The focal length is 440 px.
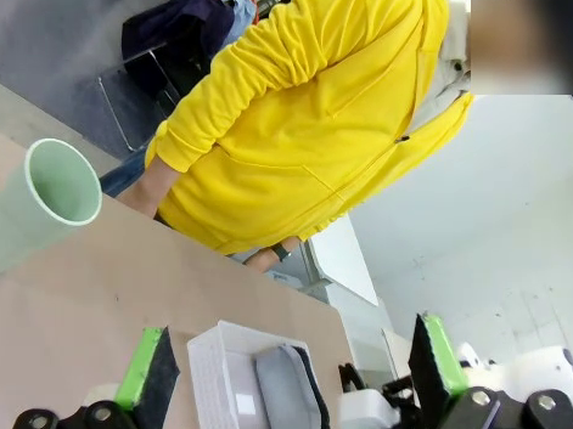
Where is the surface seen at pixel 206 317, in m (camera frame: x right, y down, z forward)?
(-0.137, 0.178, 0.729)

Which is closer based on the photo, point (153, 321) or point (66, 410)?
point (66, 410)

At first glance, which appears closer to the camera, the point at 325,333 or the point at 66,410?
the point at 66,410

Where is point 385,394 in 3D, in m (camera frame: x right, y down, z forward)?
(0.157, 0.283, 0.642)

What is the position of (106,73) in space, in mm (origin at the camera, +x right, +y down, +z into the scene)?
(-1080, -853, 2402)

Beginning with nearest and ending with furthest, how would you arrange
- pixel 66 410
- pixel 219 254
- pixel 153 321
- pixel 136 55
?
pixel 66 410
pixel 153 321
pixel 219 254
pixel 136 55

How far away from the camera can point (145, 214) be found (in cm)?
77.4

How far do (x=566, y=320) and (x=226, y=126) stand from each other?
333.0 cm

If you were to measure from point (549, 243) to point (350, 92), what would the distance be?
3.37 m

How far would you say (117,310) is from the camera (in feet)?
1.83

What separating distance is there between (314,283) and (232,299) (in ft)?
2.53

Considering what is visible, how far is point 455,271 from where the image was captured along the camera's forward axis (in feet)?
12.08

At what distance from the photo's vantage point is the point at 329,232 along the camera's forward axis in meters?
1.69

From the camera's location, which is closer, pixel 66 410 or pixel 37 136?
pixel 66 410

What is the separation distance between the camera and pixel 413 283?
3.85m

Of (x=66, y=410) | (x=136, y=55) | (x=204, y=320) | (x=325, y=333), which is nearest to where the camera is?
(x=66, y=410)

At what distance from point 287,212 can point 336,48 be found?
1.068ft

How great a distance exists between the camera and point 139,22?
2158 mm

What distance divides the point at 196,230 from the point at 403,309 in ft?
10.73

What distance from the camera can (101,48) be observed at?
8.218ft

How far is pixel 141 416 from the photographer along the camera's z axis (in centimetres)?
10.1

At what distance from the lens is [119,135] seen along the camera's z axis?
7.591 ft

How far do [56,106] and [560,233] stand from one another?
3.78 meters
